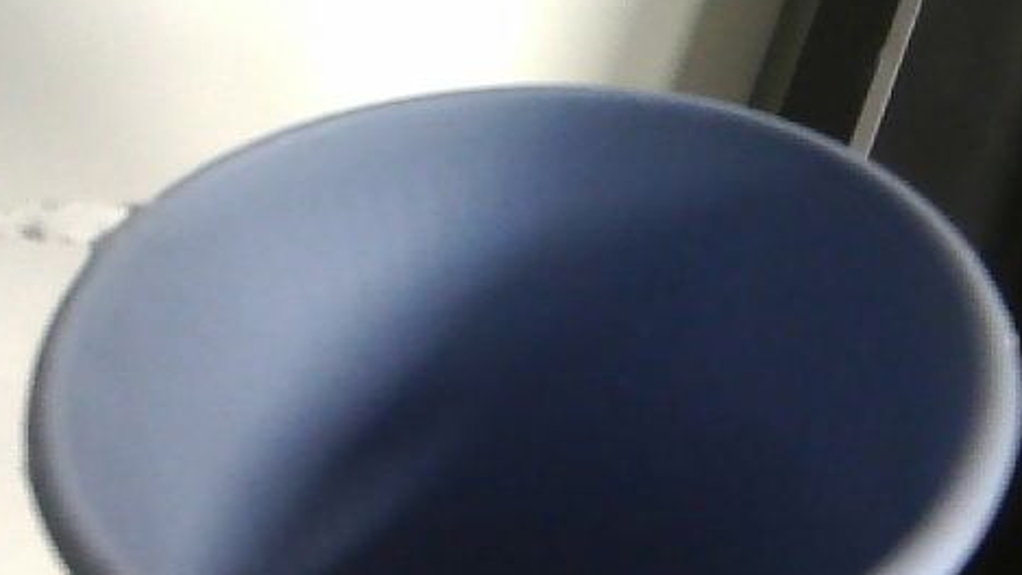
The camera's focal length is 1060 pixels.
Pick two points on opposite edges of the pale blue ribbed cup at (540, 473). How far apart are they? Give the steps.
True size ≈ 6.9 cm
Edge pixels: (31, 473), (1010, 473)
Size in the image = 1010 - 31 = 979 px
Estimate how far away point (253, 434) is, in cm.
11.2
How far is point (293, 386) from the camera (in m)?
0.116
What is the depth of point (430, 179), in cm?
11.7
